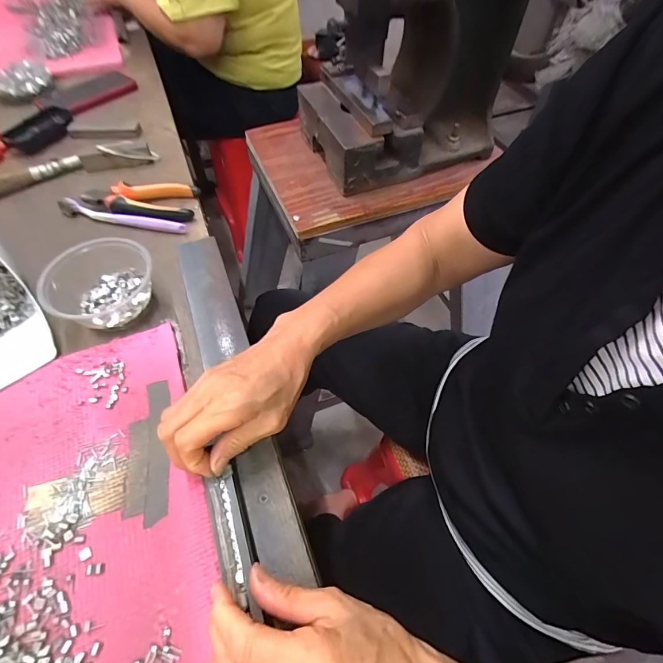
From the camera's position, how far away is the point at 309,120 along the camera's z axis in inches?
23.76

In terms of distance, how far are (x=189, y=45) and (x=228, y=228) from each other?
2.034 ft

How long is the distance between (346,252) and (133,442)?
16.49 inches

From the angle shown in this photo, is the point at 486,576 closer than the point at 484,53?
Yes

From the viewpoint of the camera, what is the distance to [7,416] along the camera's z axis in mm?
335

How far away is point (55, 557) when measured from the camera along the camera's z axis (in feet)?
0.900

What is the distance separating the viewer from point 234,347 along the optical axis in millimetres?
383

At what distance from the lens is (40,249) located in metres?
0.487

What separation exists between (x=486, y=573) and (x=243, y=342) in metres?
0.344

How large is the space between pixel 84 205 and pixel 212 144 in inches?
29.54

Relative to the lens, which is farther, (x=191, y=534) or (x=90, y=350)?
(x=90, y=350)

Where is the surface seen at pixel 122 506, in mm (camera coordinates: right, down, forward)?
(-166, 140, 295)

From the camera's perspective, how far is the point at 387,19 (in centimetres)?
47.9

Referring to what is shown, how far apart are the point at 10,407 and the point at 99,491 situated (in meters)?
0.128

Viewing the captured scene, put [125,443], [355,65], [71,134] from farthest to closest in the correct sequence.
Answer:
1. [71,134]
2. [355,65]
3. [125,443]

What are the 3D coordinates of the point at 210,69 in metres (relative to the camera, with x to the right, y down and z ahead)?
(-0.319, -0.688, 0.974)

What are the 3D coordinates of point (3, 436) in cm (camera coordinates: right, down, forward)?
(-28.8, 9.2, 32.5)

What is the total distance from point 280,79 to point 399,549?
1128 mm

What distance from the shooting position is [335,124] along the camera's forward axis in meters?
0.557

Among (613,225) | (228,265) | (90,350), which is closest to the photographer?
(613,225)

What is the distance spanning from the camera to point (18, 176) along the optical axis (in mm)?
525

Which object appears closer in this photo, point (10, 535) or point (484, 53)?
point (10, 535)

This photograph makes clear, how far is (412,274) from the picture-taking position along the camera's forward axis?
1.189 ft
